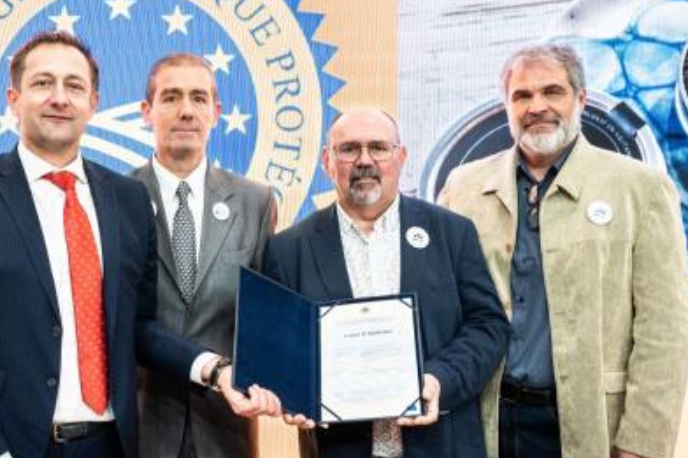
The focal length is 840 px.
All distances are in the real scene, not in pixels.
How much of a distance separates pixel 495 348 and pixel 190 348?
86 centimetres

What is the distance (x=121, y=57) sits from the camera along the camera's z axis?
3738 mm

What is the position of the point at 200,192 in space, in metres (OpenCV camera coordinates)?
(-0.48, -0.12, 2.78)

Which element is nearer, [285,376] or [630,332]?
[285,376]

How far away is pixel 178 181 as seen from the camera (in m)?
2.77

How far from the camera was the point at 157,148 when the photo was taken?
2825 mm

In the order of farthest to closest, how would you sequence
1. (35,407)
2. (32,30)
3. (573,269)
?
(32,30) > (573,269) > (35,407)

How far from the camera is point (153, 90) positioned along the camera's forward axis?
9.39 feet

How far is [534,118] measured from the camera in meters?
2.64

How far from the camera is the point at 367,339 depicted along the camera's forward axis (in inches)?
86.3

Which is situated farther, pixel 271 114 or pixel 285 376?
pixel 271 114

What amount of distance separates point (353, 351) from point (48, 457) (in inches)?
32.6

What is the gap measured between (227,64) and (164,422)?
1772mm

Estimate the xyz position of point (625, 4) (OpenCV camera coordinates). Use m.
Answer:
(1.27, -1.02, 3.92)

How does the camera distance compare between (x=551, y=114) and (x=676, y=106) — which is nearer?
(x=551, y=114)

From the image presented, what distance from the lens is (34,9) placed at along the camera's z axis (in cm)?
368

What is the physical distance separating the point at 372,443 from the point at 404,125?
1.85m

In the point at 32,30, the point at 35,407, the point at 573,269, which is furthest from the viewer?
the point at 32,30

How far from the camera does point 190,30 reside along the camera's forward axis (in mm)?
3762

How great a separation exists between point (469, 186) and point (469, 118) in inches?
46.9

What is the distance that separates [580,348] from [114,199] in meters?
1.41

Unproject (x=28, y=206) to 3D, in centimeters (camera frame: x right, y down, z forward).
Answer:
(-82, -6, 215)

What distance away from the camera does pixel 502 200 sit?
2631mm
